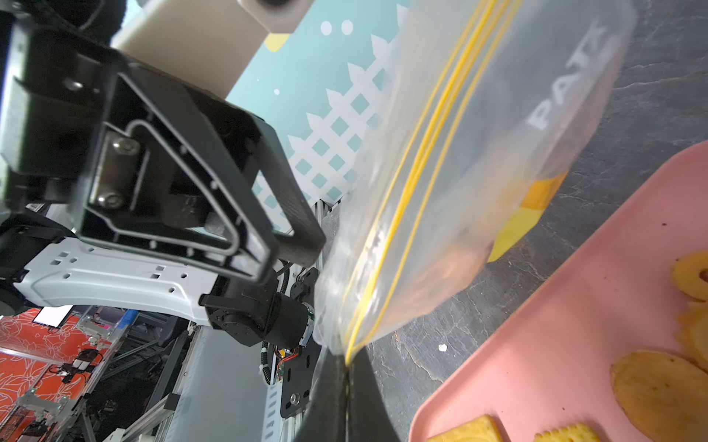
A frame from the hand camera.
the pink tray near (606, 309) from gripper fingertips = 17.9cm
